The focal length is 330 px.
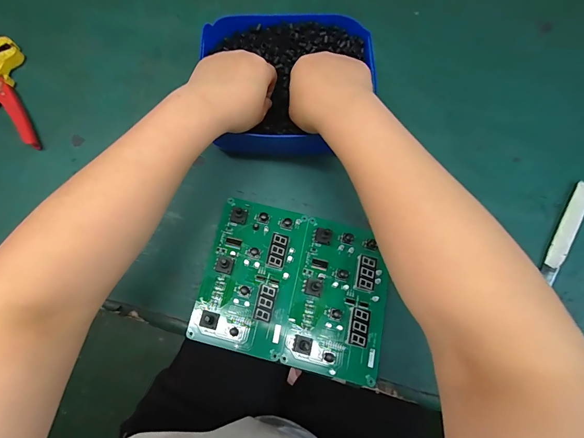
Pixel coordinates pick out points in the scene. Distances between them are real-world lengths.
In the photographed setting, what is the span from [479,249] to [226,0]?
477mm

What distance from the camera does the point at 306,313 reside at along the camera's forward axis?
361 millimetres

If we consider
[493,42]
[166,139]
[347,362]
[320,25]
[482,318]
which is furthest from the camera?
[493,42]

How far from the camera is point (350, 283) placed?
37.8 cm

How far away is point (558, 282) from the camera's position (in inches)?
16.47

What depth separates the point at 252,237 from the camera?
0.381 metres

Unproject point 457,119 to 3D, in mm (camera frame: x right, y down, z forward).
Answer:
(219, -134, 469)

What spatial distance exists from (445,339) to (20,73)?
0.569m

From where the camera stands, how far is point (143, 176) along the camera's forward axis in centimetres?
23.9

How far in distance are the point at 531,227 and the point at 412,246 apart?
0.293 meters

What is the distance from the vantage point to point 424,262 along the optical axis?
0.220 m

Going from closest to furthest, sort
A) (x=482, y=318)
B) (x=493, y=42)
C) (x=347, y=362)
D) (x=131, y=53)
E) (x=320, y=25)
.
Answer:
1. (x=482, y=318)
2. (x=347, y=362)
3. (x=320, y=25)
4. (x=131, y=53)
5. (x=493, y=42)

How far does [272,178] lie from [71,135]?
272mm

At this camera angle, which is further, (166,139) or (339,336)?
(339,336)

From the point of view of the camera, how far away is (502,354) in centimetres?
19.4

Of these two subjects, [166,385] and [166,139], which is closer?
[166,139]

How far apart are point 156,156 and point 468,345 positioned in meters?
0.244

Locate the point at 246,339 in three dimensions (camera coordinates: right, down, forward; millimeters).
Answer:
(-49, 127, 343)

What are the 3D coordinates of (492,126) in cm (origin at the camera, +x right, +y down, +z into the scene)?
(26.2, -12.2, 46.8)

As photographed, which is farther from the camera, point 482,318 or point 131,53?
point 131,53

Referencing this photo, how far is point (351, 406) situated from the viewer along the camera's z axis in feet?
1.438

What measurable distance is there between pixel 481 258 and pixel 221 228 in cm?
26.0

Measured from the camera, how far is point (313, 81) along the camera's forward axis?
30.5 centimetres
